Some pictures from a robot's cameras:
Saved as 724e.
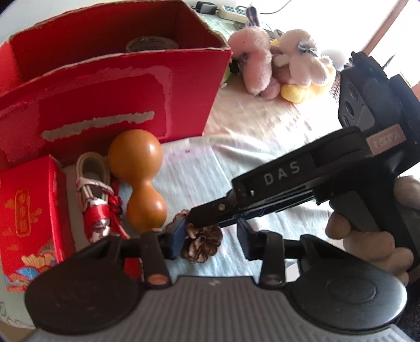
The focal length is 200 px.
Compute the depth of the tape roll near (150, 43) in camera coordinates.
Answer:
Approximately 10.3 inches.
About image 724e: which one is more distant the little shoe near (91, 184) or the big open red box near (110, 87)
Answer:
That's the little shoe.
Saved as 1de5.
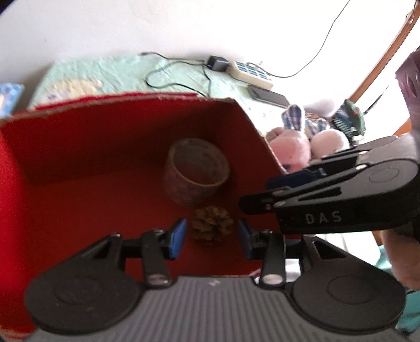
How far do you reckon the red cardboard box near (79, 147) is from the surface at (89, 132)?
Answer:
Looks like 1.0 inches.
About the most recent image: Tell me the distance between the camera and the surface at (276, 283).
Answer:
That's 2.2 inches.
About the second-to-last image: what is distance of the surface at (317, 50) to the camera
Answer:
10.4 inches.
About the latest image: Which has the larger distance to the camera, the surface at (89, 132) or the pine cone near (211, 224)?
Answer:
The pine cone near (211, 224) is more distant.
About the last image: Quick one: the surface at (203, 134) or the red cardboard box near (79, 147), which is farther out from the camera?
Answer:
The surface at (203, 134) sits farther back.
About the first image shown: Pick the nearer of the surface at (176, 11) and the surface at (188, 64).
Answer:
That's the surface at (188, 64).
